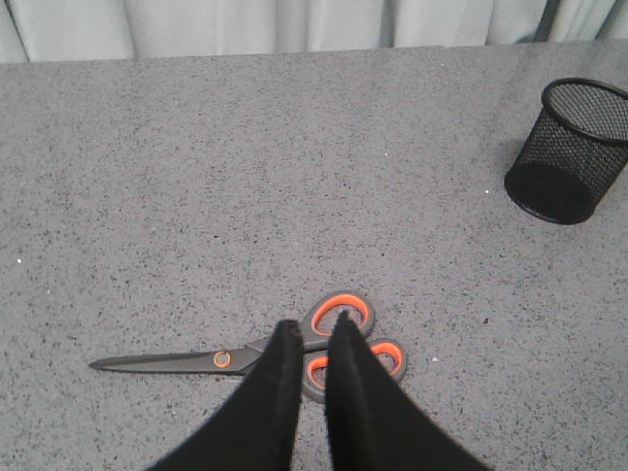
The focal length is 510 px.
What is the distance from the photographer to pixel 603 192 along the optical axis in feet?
1.444

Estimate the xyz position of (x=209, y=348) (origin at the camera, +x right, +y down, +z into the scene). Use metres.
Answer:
(-0.069, 0.075, 0.343)

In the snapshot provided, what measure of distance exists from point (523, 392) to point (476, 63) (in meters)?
0.432

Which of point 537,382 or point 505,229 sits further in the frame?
point 505,229

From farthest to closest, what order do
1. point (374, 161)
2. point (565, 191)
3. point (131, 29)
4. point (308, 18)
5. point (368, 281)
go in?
1. point (308, 18)
2. point (131, 29)
3. point (374, 161)
4. point (565, 191)
5. point (368, 281)

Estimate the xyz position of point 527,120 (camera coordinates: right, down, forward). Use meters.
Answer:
(0.236, -0.128, 0.559)

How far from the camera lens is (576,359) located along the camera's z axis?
1.203ft

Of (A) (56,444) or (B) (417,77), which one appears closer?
(A) (56,444)

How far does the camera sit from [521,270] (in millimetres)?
415

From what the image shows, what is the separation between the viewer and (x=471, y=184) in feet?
1.567

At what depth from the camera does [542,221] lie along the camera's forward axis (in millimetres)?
454

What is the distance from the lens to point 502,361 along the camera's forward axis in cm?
35.9

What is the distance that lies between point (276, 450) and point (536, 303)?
0.372m

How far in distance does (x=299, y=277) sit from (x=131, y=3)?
1.179 ft

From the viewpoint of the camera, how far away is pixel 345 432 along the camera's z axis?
0.277ft

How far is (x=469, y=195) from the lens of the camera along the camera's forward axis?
0.468m

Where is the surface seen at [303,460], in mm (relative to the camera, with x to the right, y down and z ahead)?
(-6, 131, 305)

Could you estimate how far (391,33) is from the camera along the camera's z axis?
2.081ft

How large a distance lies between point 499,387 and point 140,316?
0.246 meters

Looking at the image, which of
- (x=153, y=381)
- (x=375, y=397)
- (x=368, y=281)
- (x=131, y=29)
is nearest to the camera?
(x=375, y=397)

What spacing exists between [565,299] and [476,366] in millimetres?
104

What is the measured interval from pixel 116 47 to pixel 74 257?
0.905 ft

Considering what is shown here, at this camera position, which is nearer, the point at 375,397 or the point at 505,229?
the point at 375,397
